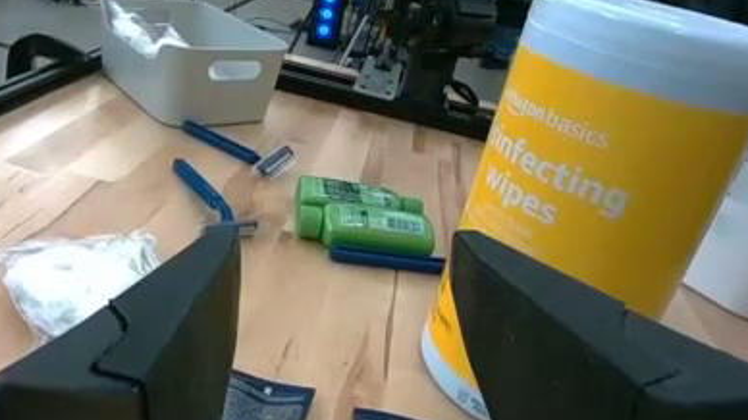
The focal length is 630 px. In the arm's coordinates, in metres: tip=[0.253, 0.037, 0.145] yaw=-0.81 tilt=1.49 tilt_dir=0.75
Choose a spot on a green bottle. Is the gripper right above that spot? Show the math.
Green bottle: at (359, 226)
Spot straight below the gripper: below the picture
Error right in the picture ≈ 0.059 m
Error up in the picture ≈ 0.245 m
Picture right, in the arm's axes = (cos(yaw), sin(yaw)) = (cos(-0.81), sin(-0.81)) = (0.689, -0.724)
Picture up, in the arm's axes = (-sin(yaw), cos(yaw)) = (0.724, 0.689)
Move = error right * picture right + error up * picture up = 0.059 * (0.689, -0.724) + 0.245 * (0.724, 0.689) = (0.218, 0.126) m
New position = tip + move = (0.253, 0.037) + (0.218, 0.126) = (0.471, 0.163) m
Length of the move = sqrt(0.218^2 + 0.126^2) = 0.252 m
Lined up (within 0.02 m)? 0.252 >= 0.02, so no
